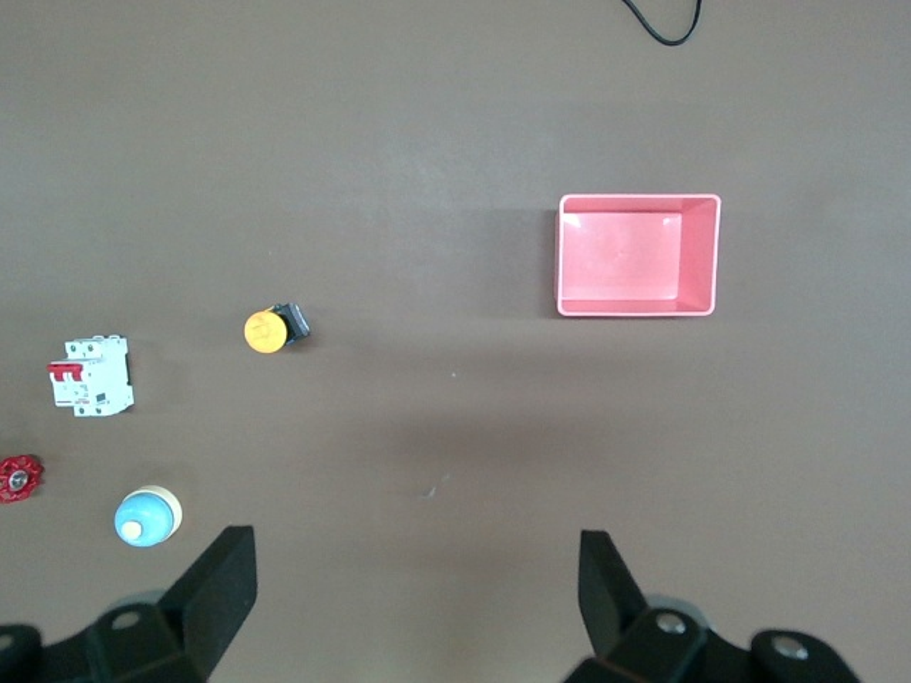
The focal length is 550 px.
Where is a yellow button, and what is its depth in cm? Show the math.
Location: (264, 330)
Opposite edges: (266, 310), (266, 352)
Span in pixels = 352 - 310 = 42 px
True span ≈ 3.8 cm
Distance from the camera = focal length · true span / span in pixels = 550 · 3.8 / 42 = 49.8 cm
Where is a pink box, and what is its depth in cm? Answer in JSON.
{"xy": [636, 255], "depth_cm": 56.7}
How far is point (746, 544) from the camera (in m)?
0.612
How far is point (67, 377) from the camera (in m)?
0.521
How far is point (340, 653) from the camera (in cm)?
63.7
